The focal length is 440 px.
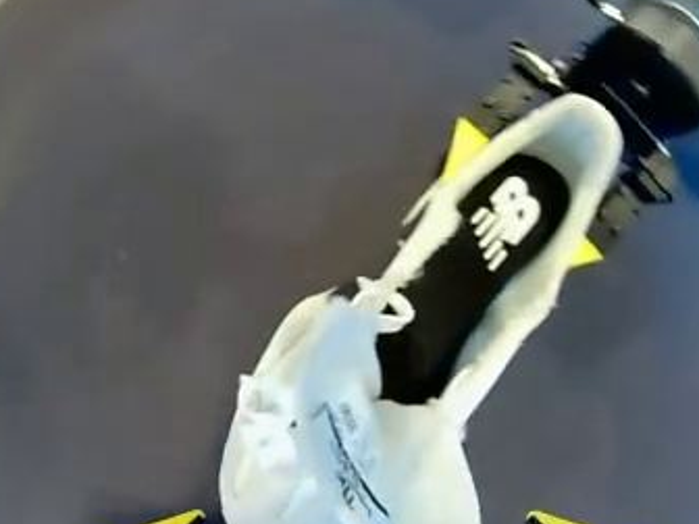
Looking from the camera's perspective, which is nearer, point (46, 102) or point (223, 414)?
point (223, 414)

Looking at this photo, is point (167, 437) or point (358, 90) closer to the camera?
point (167, 437)

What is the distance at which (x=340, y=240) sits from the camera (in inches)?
10.98

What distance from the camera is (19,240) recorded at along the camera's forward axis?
0.868 feet

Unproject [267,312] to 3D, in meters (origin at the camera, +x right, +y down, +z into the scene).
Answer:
(-0.050, 0.030, 0.264)

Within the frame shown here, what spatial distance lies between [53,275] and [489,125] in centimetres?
29.7

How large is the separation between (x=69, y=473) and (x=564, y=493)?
34.1cm

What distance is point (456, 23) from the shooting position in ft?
1.114

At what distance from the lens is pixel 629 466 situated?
0.252m

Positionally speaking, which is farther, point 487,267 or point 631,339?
point 631,339

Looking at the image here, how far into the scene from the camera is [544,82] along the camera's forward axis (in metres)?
0.229

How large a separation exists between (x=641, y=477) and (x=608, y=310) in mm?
133

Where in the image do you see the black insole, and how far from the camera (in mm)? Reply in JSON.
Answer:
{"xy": [467, 271], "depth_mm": 236}

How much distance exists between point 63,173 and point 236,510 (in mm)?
269

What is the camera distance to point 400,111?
30.8 centimetres

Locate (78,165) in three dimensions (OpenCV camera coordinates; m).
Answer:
(-0.201, -0.083, 0.282)

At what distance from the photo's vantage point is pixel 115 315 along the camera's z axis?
25.6 cm

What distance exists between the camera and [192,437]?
0.787 ft
